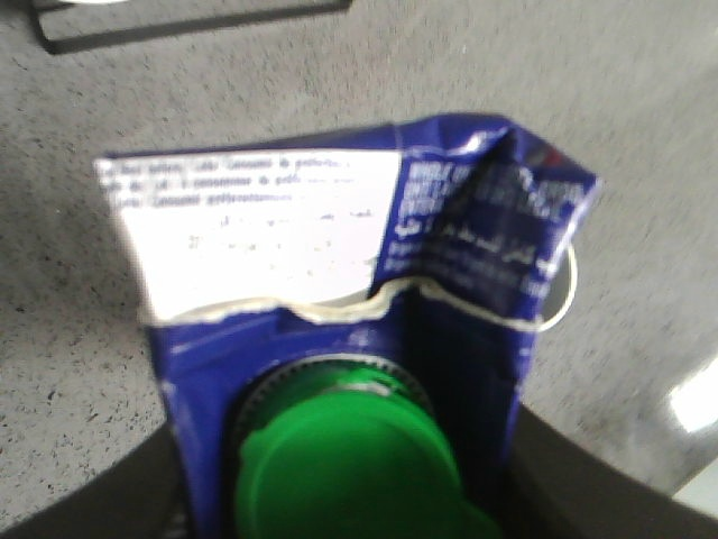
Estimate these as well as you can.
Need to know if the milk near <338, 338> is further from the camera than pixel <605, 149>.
no

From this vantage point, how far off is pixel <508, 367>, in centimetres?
The depth is 7.6 centimetres.

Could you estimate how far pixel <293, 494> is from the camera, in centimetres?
Looks like 7.4 centimetres.

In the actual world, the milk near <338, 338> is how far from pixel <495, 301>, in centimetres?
roughly 2.4 centimetres

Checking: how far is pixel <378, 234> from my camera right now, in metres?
Depth: 0.078 metres.

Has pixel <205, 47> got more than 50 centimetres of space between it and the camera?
no

